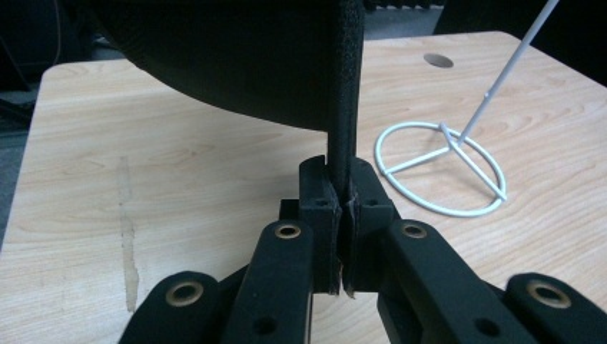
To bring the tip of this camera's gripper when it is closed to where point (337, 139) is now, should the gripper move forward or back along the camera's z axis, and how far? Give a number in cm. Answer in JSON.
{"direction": "back", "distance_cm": 3.0}

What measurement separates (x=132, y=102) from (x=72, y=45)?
115.4 centimetres

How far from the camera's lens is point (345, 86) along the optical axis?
77mm

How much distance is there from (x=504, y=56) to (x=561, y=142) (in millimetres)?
236

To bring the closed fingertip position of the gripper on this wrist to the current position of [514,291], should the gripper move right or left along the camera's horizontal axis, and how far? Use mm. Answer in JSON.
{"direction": "right", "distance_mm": 30}

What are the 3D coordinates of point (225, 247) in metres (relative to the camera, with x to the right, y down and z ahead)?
(-0.060, 0.058, 0.240)

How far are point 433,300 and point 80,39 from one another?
5.217ft

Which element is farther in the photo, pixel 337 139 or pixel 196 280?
pixel 337 139

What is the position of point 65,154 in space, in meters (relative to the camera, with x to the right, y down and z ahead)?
(-0.218, -0.017, 0.282)

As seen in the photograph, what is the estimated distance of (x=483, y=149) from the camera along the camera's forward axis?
35.1cm

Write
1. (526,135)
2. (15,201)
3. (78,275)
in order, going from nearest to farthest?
(78,275), (15,201), (526,135)

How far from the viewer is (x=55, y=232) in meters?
0.230

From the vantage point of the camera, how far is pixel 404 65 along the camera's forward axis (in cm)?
48.1

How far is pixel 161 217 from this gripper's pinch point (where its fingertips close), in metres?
0.187

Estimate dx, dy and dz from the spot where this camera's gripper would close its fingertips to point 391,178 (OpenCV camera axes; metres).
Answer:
(0.076, -0.001, 0.189)

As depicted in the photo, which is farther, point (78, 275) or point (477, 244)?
point (477, 244)

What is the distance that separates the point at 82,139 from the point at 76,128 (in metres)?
0.019

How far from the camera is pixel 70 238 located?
0.751 feet

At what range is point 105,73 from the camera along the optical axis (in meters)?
0.375

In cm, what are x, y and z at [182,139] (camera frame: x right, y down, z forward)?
(-12.2, -3.3, 31.2)

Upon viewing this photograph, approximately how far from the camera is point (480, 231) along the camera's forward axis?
0.915 ft

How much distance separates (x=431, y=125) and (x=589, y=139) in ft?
0.731

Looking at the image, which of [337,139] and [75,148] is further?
[75,148]

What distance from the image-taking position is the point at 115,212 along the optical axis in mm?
248

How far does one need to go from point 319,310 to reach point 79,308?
0.157 meters

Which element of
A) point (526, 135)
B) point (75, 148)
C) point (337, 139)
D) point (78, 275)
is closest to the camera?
point (337, 139)

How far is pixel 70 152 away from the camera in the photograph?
0.284 m
